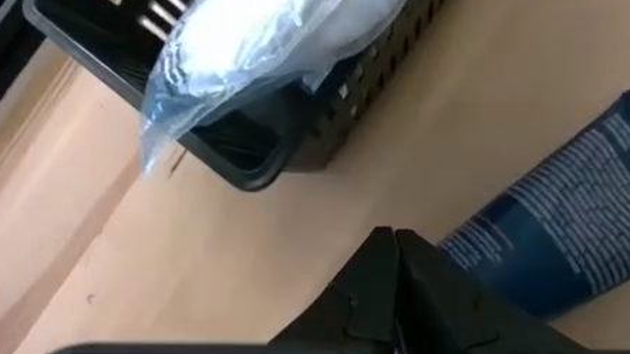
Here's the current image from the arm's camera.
What depth does the camera see point (60, 137) at? -> 21.8 cm
What depth does the camera see point (561, 277) at? -> 11.4 cm
What depth does the camera see point (57, 125) at? -> 22.1 cm
What depth does the camera see point (279, 191) at? -> 17.1 cm
What depth does the camera see point (546, 97) at? -> 14.4 cm
What depth does the camera see point (56, 221) at? -> 20.7 cm
Depth estimate for point (421, 131), please. -> 15.7 cm
